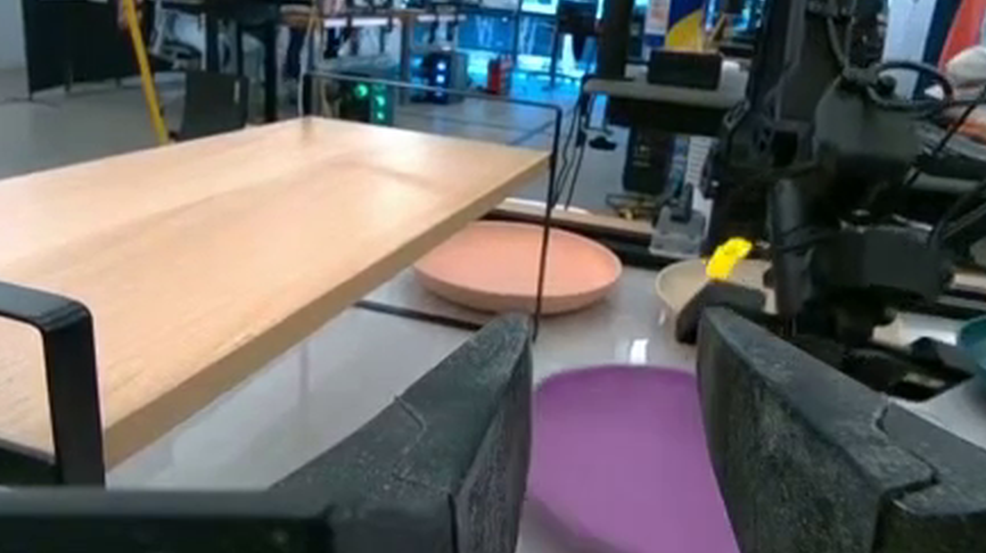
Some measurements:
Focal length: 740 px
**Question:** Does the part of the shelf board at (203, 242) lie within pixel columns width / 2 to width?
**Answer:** no

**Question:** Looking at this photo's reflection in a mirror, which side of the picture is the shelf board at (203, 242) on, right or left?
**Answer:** right

